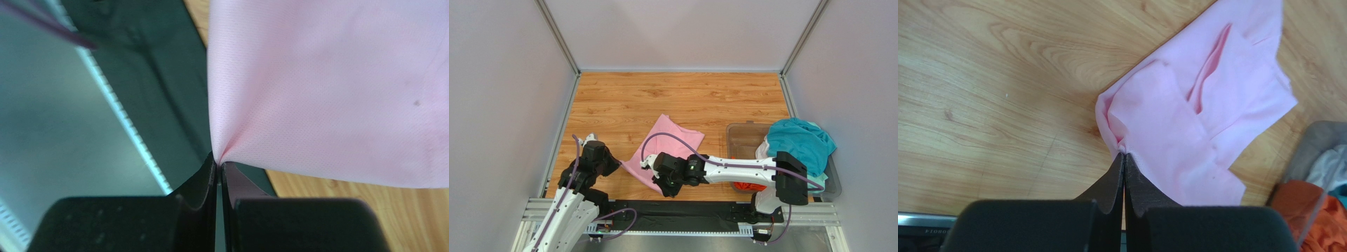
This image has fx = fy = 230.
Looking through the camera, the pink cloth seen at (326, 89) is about 0.19 m away.
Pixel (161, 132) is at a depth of 0.25 m.
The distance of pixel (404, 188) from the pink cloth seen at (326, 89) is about 0.12 m.
